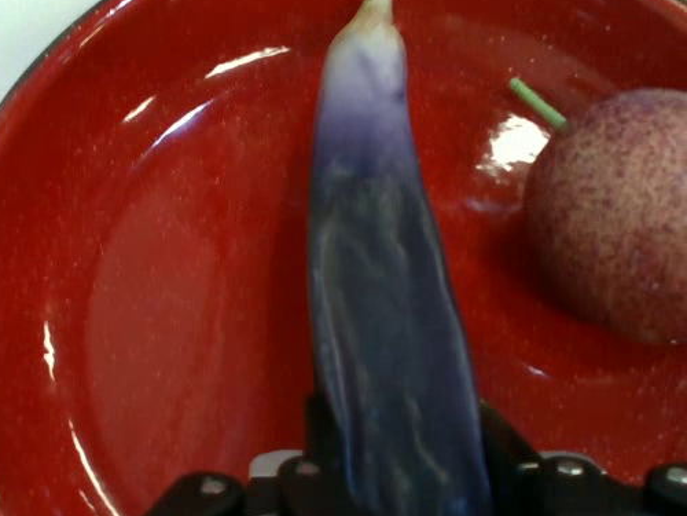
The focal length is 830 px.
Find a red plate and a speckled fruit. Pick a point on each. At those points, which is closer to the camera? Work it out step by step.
Red plate: at (83, 383), depth ≈ 24.9 cm
Speckled fruit: at (618, 230), depth ≈ 19.8 cm
Compare the depths: 19.8 < 24.9
Closer to the camera: speckled fruit
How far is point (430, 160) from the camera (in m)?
0.26
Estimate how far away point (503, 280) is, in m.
0.25
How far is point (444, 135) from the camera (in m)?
0.27
